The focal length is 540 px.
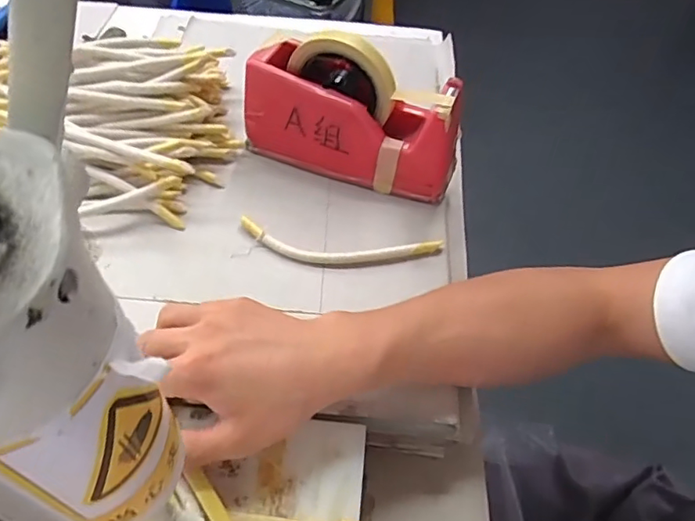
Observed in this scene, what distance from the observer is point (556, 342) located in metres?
0.387

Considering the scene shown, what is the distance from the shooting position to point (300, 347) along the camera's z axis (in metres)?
0.333

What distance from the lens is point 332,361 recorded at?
335mm

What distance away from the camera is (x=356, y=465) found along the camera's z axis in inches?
14.01

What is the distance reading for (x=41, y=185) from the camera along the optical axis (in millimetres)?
126

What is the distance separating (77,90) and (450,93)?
33.9 centimetres

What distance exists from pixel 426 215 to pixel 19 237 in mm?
410

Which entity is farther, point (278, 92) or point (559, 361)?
point (278, 92)

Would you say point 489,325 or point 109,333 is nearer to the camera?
point 109,333

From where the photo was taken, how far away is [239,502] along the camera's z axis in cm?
33.9

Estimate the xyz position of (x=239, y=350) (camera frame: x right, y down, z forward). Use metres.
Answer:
(-0.065, 0.054, 0.325)

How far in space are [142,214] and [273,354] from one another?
0.226 metres

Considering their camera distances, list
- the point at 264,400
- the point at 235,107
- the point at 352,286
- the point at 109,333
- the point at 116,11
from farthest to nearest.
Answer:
the point at 116,11 > the point at 235,107 > the point at 352,286 > the point at 264,400 > the point at 109,333

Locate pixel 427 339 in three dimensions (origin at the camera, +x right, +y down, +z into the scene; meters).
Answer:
(0.054, 0.053, 0.360)

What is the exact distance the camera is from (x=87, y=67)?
50.4 centimetres

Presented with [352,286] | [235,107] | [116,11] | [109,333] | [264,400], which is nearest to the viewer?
[109,333]

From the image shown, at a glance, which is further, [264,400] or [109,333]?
[264,400]

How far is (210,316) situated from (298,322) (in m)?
0.057

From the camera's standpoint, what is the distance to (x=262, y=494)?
34.1cm

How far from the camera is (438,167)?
47.8cm

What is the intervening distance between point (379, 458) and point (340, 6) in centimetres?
133.1

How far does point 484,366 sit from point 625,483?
0.331m

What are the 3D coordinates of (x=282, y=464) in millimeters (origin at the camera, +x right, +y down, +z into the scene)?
(-42, 134, 354)
